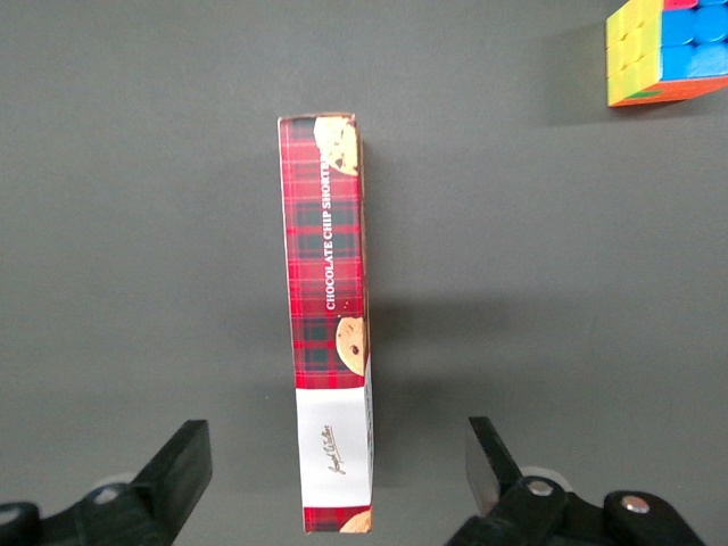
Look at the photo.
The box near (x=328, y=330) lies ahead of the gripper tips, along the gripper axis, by 7.3 centimeters.
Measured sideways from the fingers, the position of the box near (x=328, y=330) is 0.8 centimeters left.
